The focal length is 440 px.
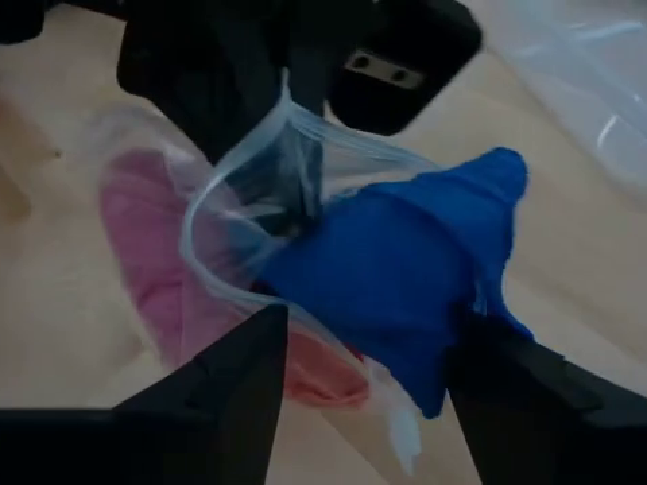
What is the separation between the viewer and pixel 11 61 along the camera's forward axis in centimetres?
43.6

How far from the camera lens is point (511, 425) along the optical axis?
7.0cm

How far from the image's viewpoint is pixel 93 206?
1.029ft

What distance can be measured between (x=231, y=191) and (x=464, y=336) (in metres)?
0.064

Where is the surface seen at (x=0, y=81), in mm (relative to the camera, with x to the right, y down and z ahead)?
(-312, -156, 418)

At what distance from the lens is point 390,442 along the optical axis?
0.688 ft

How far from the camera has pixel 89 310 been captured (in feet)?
0.869

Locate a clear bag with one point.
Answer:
[236, 214]

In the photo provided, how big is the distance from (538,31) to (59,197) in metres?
0.417

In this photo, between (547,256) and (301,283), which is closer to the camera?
(301,283)

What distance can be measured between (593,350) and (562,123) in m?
0.174

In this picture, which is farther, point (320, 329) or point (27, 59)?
point (27, 59)

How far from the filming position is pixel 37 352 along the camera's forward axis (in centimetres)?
25.2

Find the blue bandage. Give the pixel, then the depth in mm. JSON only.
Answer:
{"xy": [402, 275], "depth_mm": 94}

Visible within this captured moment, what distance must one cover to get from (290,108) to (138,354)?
0.192 metres

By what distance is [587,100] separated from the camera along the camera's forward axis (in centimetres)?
33.1

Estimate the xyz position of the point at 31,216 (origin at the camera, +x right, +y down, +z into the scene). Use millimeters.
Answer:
(-212, -19, 314)

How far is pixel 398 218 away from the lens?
0.094 meters

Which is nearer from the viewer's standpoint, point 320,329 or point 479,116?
point 320,329
